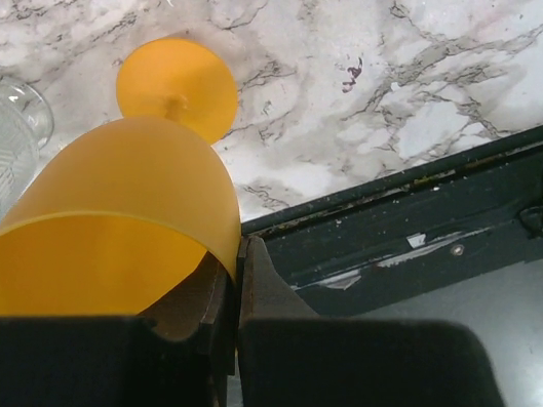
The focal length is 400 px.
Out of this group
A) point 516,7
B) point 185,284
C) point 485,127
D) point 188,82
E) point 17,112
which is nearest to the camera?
point 185,284

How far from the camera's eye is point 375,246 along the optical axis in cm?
37.3

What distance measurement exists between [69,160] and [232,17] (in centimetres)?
17.2

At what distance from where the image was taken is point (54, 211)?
9.8cm

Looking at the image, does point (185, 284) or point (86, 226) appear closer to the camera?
point (185, 284)

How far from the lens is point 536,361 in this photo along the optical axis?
1.683ft

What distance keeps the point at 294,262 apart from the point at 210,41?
0.203 meters

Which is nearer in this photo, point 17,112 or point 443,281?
point 17,112

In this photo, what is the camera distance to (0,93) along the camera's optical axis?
250 mm

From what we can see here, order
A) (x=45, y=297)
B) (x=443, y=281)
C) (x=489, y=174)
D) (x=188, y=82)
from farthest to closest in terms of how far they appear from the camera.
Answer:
(x=443, y=281), (x=489, y=174), (x=188, y=82), (x=45, y=297)

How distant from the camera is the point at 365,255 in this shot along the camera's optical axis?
0.378m

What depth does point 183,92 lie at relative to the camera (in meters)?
0.250

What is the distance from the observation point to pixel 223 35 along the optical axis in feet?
0.839

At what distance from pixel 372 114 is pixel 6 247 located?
25.3 cm

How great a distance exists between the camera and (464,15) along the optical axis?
0.274m

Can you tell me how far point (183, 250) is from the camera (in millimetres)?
163

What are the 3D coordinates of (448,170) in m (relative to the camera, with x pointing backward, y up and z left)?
(-0.342, 0.028, -0.149)

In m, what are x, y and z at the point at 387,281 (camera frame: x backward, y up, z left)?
(-0.396, -0.076, -0.113)

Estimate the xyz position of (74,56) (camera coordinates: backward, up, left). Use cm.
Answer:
(-24.8, 9.3, 12.5)

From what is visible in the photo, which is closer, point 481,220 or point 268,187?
point 268,187

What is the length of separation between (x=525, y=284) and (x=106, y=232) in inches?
17.17

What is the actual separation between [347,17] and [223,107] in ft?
0.331
